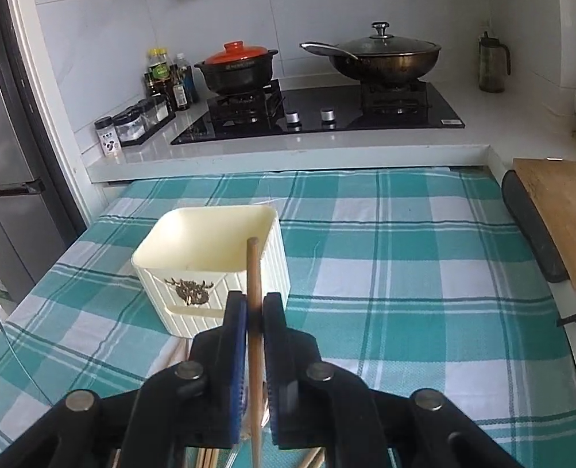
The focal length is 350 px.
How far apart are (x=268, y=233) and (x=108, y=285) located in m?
0.331

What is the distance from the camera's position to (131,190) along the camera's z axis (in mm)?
826

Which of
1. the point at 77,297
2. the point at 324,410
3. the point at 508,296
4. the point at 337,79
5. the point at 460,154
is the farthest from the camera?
the point at 337,79

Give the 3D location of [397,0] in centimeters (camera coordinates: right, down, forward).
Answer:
(39.2, -76.5, 95.5)

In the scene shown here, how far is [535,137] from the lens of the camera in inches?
25.12

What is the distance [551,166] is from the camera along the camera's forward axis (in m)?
0.495

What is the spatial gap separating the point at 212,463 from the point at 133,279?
353 mm

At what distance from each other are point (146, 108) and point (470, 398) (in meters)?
1.095

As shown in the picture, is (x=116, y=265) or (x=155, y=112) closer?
(x=116, y=265)

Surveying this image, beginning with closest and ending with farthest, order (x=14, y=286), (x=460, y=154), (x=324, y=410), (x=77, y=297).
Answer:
(x=324, y=410), (x=77, y=297), (x=460, y=154), (x=14, y=286)

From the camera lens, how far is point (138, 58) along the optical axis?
107.2cm

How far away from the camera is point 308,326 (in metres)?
0.436

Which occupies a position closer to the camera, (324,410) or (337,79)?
(324,410)

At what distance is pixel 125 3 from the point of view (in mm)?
951

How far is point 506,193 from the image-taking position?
1.763ft

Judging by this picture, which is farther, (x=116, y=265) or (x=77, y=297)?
(x=116, y=265)

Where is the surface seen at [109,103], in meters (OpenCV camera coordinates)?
(-0.555, -0.408, 0.953)

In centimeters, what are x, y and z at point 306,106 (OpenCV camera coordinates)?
(5.9, -36.6, 97.3)

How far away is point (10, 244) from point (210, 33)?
119.5 cm

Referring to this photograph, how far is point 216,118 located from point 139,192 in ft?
1.071

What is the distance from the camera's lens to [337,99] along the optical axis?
993mm

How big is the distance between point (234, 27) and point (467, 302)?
1.162m

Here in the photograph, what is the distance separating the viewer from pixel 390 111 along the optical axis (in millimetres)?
843
